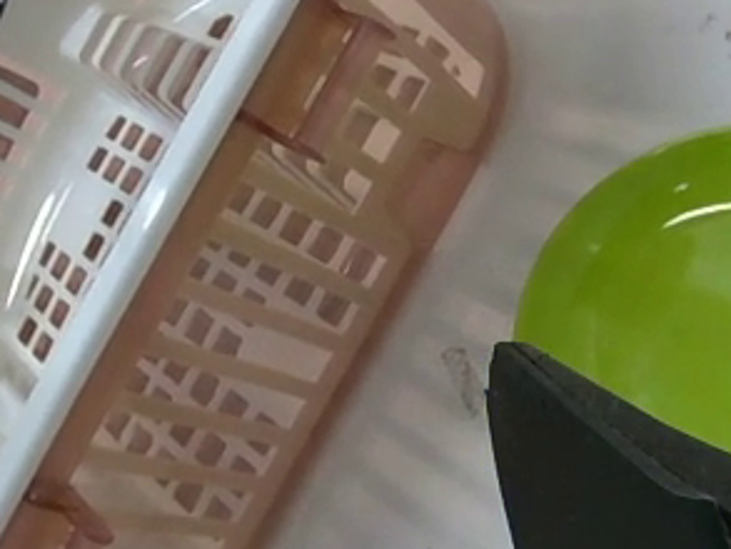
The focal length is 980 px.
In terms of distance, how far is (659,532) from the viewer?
92 millimetres

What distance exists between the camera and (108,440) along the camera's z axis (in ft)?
1.020

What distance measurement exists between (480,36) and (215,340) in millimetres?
166

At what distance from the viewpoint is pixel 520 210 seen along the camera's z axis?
41.2cm

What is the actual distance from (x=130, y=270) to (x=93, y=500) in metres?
0.081

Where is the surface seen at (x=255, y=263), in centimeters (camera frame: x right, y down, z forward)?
(-3.9, -0.4, 33.9)

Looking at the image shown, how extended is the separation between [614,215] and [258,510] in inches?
7.22

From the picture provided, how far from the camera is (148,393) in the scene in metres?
0.320

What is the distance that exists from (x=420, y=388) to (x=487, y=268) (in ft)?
0.185

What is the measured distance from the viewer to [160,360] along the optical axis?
1.047ft

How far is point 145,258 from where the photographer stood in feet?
0.944

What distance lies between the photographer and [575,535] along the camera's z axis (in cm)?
11.4

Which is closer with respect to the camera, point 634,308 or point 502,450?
point 502,450

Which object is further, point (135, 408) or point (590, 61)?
point (590, 61)

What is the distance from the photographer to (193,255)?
0.310 m

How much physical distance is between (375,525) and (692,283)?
0.154m

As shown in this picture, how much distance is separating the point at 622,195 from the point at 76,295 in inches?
12.30

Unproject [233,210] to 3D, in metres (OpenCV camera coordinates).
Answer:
(-0.043, -0.021, 0.316)

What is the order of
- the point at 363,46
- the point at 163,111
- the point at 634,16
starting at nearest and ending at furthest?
1. the point at 363,46
2. the point at 634,16
3. the point at 163,111

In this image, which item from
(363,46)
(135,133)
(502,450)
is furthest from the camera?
(135,133)

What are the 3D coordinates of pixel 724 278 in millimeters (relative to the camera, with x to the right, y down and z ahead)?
(121, 1, 351)

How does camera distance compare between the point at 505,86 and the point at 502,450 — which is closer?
the point at 502,450

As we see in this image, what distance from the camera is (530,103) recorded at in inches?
16.74
